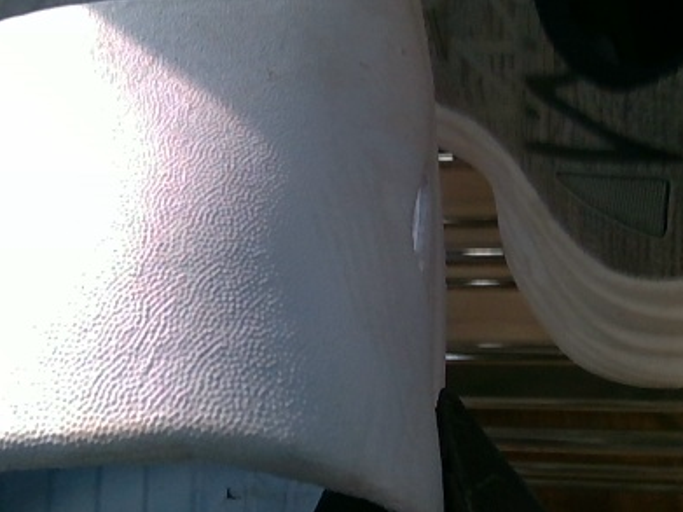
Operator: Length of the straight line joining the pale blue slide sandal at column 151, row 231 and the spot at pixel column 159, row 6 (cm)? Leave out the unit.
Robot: 3.7
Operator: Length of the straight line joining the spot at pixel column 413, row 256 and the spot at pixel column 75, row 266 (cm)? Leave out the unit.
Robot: 3.9
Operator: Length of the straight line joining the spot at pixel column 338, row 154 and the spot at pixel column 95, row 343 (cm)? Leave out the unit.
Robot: 3.5
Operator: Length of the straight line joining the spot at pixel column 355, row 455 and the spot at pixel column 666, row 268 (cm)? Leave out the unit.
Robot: 14.3
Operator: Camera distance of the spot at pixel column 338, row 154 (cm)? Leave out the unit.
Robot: 8.2
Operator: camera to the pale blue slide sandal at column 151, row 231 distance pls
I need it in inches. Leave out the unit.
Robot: 2.8
